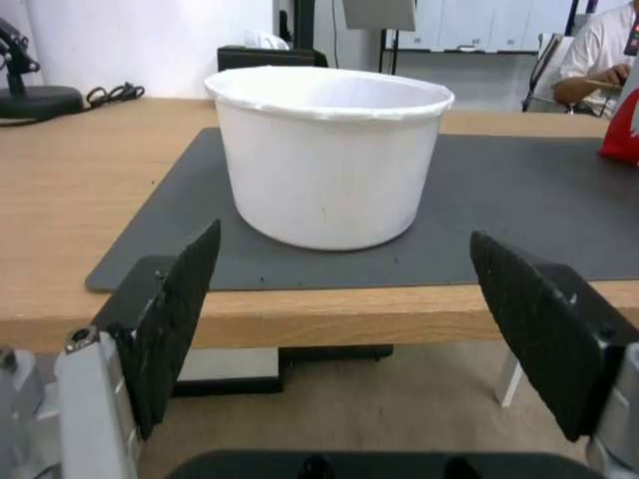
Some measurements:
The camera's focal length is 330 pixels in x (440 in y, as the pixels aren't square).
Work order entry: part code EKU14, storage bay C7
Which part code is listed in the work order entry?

The part code listed is EKU14.

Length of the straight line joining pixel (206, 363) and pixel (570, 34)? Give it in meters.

Close to 3.548 m.

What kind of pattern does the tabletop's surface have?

It has a light wood-grain pattern.

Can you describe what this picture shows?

Two dark gripper fingers are spread open in front of a wooden table, where a white container sits on a dark grey mat in what looks like an indoor workspace.

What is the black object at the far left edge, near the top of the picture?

A black stand with a round base

